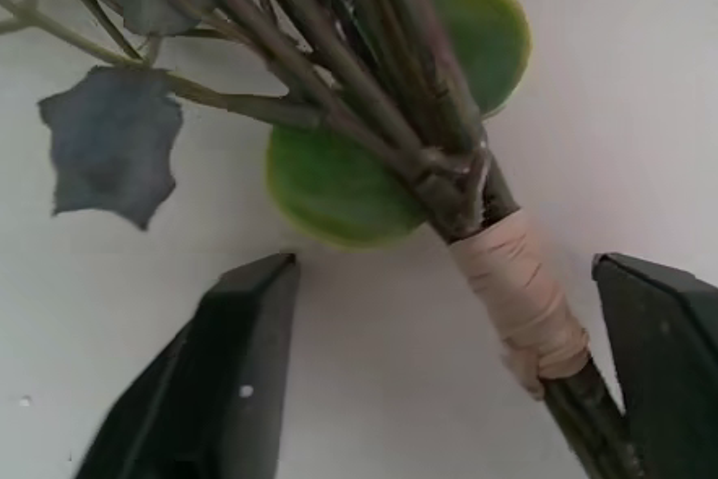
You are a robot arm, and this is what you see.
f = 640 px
how long is the tan-taped stem actually, not in the image
3 centimetres

